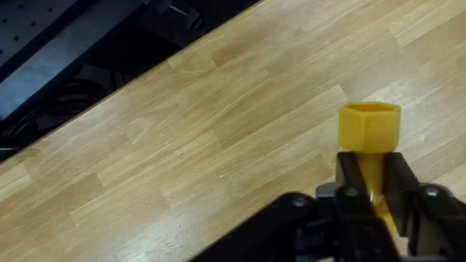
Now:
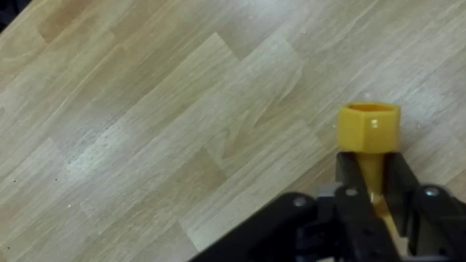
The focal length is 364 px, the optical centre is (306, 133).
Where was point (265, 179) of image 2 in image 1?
hidden
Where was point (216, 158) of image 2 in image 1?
[328, 161]
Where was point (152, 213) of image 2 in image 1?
[280, 188]
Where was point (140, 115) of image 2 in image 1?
[279, 126]
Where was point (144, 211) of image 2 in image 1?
[274, 186]
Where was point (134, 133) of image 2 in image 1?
[274, 137]
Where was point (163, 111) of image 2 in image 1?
[296, 127]
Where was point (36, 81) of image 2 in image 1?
[206, 90]
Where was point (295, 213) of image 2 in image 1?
on the gripper
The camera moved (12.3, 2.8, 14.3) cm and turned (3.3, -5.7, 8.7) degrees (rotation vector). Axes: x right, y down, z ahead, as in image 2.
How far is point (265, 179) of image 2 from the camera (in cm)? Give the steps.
Same point in image 1: hidden, so can't triangulate
Depth ~ 22.5 cm
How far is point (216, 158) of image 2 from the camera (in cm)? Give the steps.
Same point in image 1: (328, 161)
Lens distortion: small
With the camera's turn undone = (328, 161) rotated by (-3.3, 5.7, -8.7) degrees = (370, 176)
Shift in x = 370 - 216 = 154 px
Pixels from centre = 370 - 306 = 64 px
Depth = (focal length * move right - pixels from centre * move ahead) / shift = (364 * 12.3 - 64 * 14.3) / 154 = (4477.2 - 915.2) / 154 = 3562 / 154 = 23.1 cm
